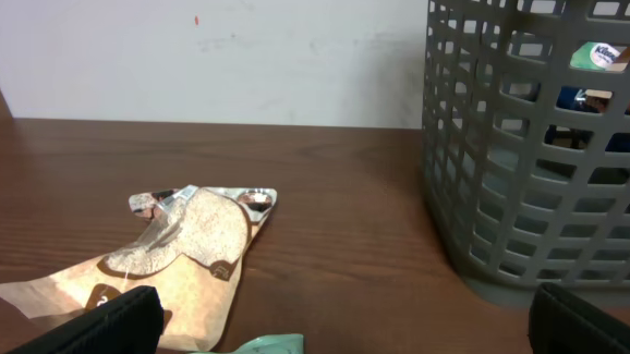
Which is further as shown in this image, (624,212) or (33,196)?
(33,196)

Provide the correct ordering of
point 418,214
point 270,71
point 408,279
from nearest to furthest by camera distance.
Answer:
point 408,279 < point 418,214 < point 270,71

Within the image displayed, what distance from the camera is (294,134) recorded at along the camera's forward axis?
0.591 meters

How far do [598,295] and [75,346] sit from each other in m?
0.346

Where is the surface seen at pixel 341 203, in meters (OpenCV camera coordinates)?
(0.032, 0.032, 0.426)

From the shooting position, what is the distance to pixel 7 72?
60.4 cm

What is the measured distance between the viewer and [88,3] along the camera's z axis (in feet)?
1.764

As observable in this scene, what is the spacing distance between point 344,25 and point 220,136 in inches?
10.23

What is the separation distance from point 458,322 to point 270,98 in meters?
0.446

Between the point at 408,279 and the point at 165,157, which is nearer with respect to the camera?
the point at 408,279

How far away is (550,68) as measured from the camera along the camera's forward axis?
0.176 metres

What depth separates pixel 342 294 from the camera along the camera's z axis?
12.11 inches

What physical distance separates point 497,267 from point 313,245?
172 mm

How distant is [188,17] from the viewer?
53.8cm

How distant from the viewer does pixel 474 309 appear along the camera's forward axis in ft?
0.956

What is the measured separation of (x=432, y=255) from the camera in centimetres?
34.8

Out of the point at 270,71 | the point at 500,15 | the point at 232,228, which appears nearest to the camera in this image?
the point at 500,15

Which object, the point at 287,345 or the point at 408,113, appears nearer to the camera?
the point at 287,345

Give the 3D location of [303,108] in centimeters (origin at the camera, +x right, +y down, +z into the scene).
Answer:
(-1.9, -11.6, 60.2)

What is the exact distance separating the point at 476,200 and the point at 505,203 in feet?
0.086

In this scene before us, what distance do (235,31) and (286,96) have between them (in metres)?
0.124

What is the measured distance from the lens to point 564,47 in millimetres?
169

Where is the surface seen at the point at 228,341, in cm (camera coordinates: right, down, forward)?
(-6.6, 12.6, 27.0)
